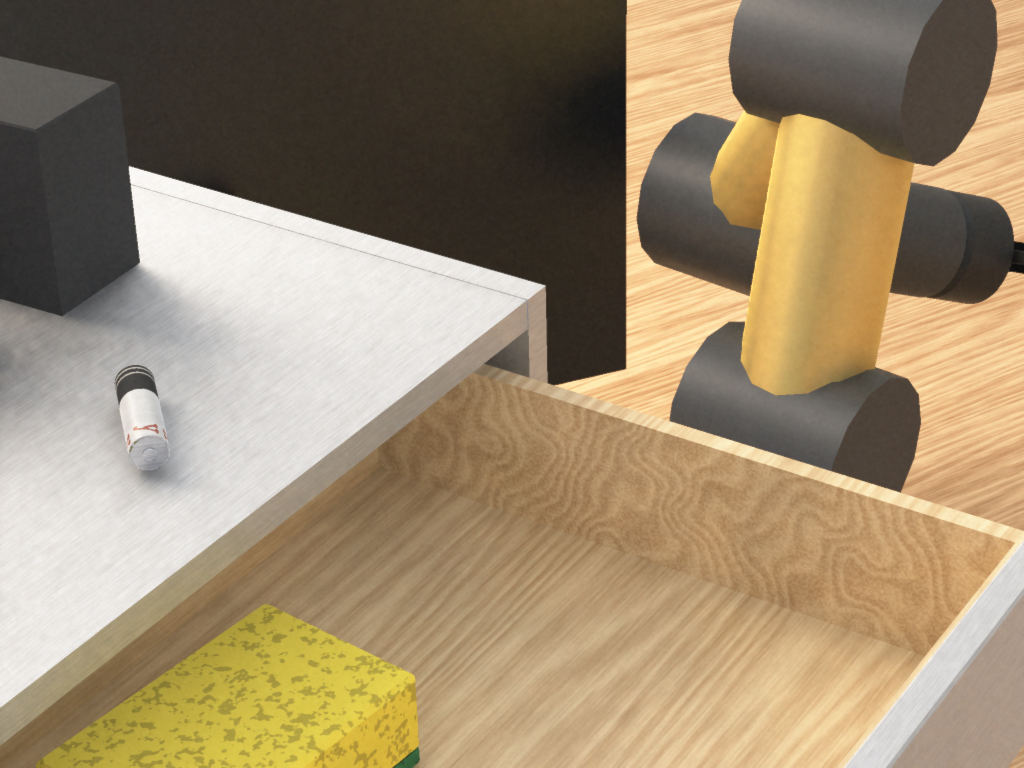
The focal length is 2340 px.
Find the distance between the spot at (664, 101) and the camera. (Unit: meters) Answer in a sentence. Looking through the camera, the spot at (664, 101) is about 2.22 m away.
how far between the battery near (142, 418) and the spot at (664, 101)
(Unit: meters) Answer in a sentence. The distance of the battery near (142, 418) from the spot at (664, 101) is about 1.46 m.
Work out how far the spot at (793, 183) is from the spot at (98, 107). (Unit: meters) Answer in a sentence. The segment joining the spot at (793, 183) and the spot at (98, 107) has a length of 0.50 m.
